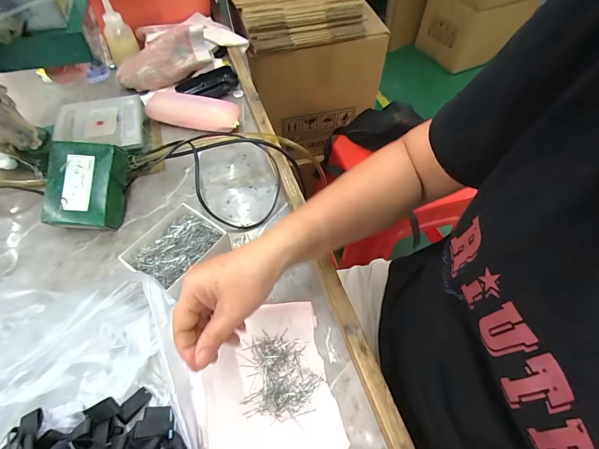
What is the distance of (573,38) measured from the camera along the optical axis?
192mm

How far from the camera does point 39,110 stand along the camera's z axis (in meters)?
0.58

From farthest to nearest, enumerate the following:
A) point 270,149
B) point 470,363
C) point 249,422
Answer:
point 270,149 > point 249,422 > point 470,363

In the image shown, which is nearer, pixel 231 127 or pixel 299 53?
pixel 231 127

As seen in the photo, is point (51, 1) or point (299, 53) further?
point (299, 53)

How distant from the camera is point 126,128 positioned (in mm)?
485

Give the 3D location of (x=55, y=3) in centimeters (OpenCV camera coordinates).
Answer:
(-25.2, -22.8, 34.0)

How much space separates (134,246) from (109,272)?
63 millimetres

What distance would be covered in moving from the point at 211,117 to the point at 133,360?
367 mm

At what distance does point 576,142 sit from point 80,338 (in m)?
0.45

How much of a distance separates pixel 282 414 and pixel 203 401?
80 mm

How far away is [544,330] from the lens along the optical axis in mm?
200

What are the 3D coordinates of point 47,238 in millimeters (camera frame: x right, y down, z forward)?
(-336, 18, 435)

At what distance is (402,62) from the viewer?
1.68 metres

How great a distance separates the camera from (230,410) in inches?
12.69

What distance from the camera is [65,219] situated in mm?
404

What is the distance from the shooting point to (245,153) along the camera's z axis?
0.52m

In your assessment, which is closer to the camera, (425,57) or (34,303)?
(34,303)

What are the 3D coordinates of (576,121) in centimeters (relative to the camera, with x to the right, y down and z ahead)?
(15.8, -5.9, 19.0)

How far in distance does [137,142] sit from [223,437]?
15.43 inches

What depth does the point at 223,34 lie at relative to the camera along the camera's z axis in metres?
0.64

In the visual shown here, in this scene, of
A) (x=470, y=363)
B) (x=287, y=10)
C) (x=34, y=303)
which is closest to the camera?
(x=470, y=363)

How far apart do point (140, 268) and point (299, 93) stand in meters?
0.58
